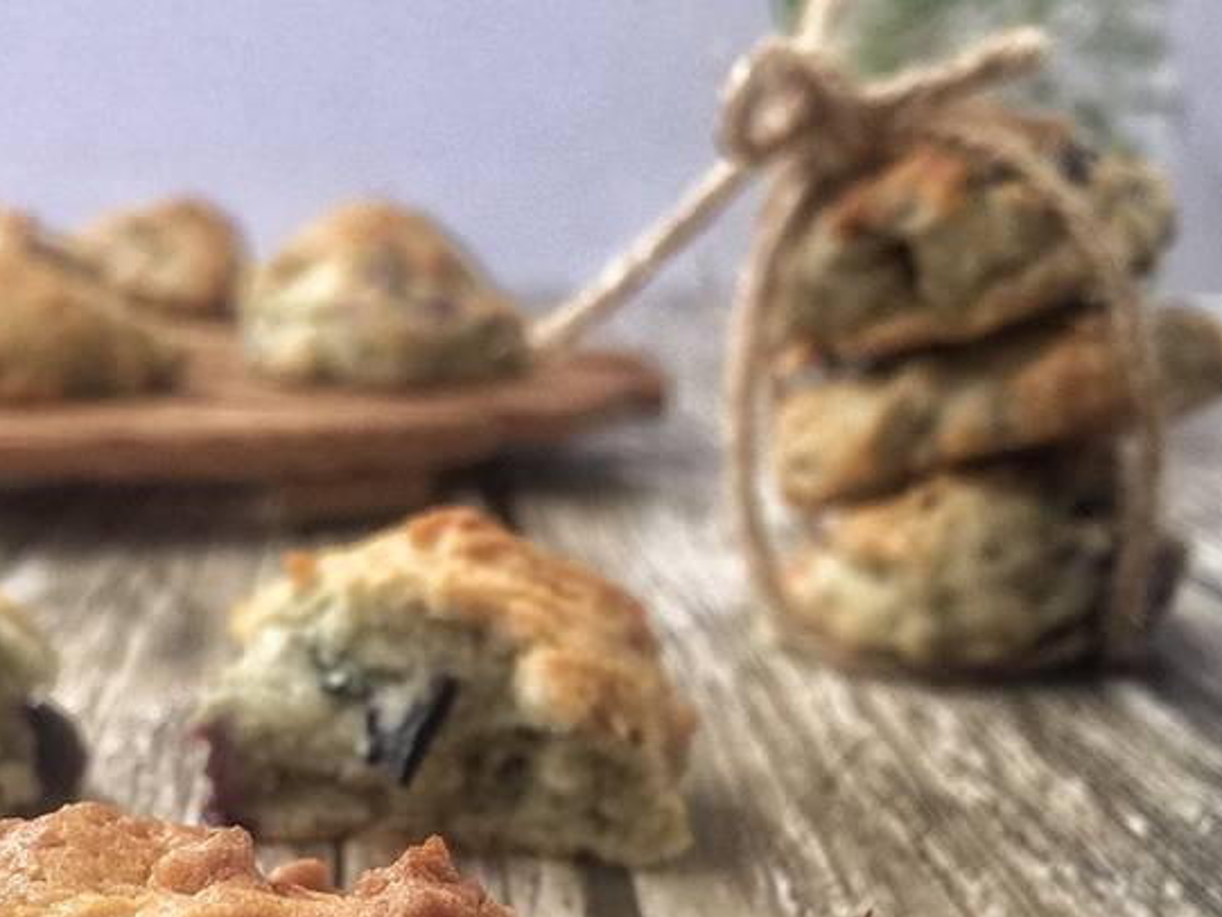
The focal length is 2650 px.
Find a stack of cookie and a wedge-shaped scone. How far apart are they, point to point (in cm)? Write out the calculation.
Stack of cookie: pixel (970, 407), depth ≈ 31.6 cm
Wedge-shaped scone: pixel (450, 699), depth ≈ 27.2 cm
Offset in the image plane ≈ 6.8 cm
Depth offset = 31.6 - 27.2 = 4.4 cm
Total distance = sqrt(offset in the image plane^2 + depth offset^2) = sqrt(6.8^2 + 4.4^2) = 8.1 cm
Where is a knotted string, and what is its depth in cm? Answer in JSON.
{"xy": [807, 168], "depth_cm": 32.4}
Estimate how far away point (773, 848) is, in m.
0.277
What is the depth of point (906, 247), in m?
0.319
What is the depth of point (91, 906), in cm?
20.8
